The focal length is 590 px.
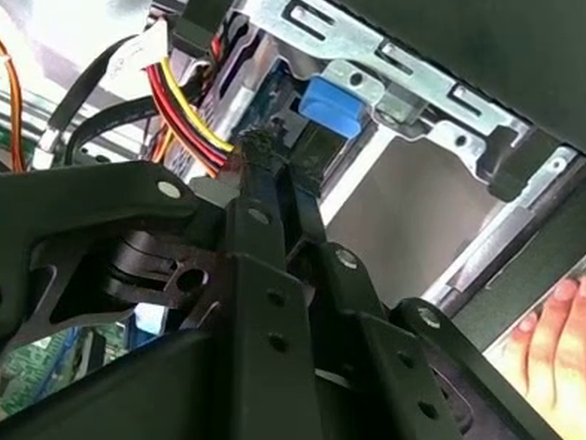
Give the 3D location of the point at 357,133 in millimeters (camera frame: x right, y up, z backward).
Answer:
(17, 23, -159)

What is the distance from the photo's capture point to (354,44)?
14.0cm

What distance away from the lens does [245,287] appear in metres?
0.090

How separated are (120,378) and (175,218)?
0.130 ft

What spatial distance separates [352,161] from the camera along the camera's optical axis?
175 millimetres

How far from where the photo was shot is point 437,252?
223mm

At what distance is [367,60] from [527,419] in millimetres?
84

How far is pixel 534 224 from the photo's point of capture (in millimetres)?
172

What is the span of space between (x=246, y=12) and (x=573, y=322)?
34.0 centimetres

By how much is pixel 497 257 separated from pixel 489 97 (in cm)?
5.1

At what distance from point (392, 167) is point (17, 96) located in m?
0.181

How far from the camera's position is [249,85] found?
16.7 cm

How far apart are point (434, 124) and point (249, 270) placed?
9.2 centimetres

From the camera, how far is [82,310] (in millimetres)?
104

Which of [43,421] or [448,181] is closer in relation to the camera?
[43,421]

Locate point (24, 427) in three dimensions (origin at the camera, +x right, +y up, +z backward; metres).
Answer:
(-0.029, -0.022, -0.061)

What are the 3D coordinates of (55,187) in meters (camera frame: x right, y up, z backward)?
(-0.038, 0.005, -0.090)

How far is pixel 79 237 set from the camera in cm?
8.8

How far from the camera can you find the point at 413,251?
0.238 m

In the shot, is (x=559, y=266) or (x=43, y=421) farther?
(x=559, y=266)

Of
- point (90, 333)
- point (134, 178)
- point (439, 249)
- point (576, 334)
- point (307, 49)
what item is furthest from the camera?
point (576, 334)

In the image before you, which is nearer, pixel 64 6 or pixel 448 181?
pixel 448 181

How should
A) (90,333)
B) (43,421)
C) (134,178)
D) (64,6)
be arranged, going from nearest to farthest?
(43,421) < (134,178) < (64,6) < (90,333)
